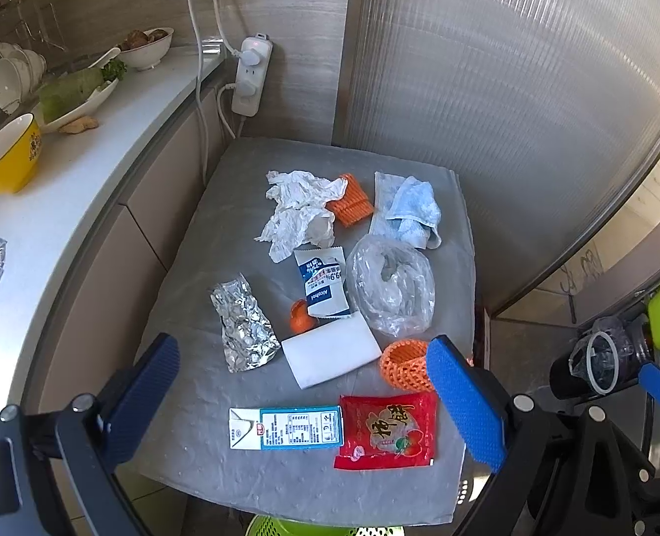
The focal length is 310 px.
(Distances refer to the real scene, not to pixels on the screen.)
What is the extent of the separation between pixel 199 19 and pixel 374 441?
26.88 inches

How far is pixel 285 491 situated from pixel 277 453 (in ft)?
0.156

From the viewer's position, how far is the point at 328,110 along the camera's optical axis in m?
0.527

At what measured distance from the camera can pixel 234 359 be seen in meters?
0.329

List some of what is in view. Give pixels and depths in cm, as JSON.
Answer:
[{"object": "ribbed translucent panel", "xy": [506, 98], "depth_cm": 42.6}, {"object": "white power strip", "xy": [252, 76], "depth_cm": 45.4}, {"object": "white kitchen counter", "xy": [75, 183], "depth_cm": 25.3}, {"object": "beige tiled wall", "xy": [298, 9], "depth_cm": 35.9}]

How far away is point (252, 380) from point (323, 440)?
0.389 ft

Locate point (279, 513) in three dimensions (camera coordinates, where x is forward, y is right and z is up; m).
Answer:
(0.254, -0.047, -0.274)

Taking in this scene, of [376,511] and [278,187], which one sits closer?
[376,511]

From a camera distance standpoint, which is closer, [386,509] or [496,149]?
[386,509]

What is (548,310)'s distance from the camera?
123.0 centimetres

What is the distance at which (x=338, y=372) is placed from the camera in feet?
1.068

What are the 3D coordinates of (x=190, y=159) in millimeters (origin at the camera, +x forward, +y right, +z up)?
(448, -231, 182)

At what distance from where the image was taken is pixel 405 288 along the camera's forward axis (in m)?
0.372

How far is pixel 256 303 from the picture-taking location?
35.3cm

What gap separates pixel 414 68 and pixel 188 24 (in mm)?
411

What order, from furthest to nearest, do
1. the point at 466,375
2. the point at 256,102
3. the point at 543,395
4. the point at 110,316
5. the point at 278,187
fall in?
1. the point at 543,395
2. the point at 256,102
3. the point at 278,187
4. the point at 110,316
5. the point at 466,375

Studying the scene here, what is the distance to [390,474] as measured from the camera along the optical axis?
28.9 centimetres

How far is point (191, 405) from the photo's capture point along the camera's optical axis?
0.303 meters
